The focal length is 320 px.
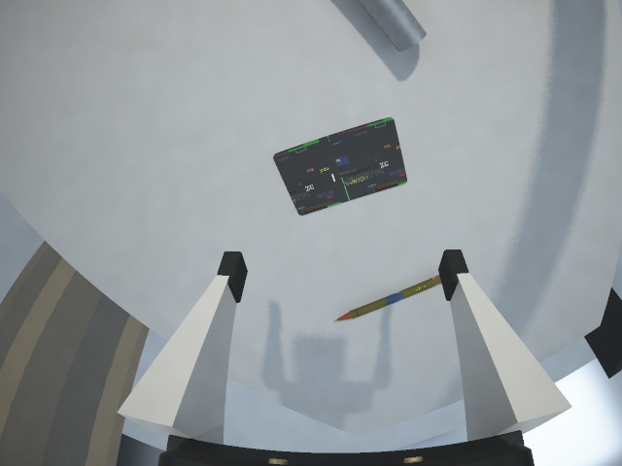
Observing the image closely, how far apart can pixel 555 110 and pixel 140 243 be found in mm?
367

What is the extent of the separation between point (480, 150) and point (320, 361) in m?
0.302

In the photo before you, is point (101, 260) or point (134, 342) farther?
point (134, 342)

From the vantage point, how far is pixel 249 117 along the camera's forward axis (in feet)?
0.642

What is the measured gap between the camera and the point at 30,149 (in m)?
0.192

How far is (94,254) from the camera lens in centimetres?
26.1

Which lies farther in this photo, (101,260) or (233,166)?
(101,260)

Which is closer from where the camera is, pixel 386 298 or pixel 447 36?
pixel 447 36

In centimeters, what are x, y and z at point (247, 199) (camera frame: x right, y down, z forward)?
(-4.8, -2.5, 23.3)

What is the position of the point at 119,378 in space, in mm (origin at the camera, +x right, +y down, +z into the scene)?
(-624, 453, 813)

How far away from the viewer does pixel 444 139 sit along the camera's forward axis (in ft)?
0.675

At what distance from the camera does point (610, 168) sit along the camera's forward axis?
0.213 meters

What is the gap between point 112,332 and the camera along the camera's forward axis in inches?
34.67

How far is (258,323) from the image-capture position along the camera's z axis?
1.057 feet

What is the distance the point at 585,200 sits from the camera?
23.8cm

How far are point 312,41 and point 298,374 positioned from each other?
378 mm

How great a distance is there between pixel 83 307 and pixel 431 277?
102.6cm
